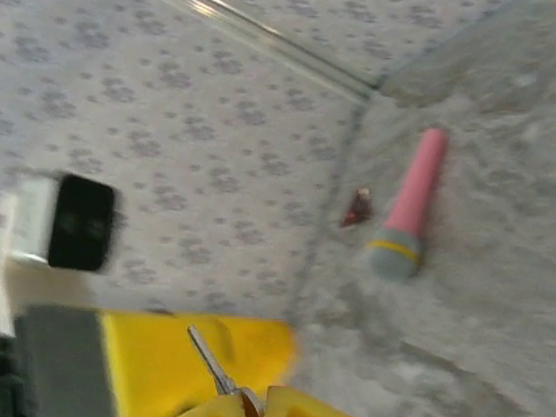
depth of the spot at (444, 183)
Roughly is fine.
Estimated at 55 cm.
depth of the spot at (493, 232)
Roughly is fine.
Estimated at 46 cm.
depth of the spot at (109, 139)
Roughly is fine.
Estimated at 74 cm.
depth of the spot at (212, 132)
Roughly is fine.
Estimated at 80 cm.
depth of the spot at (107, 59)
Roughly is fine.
Estimated at 75 cm.
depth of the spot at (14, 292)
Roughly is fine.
Estimated at 22 cm.
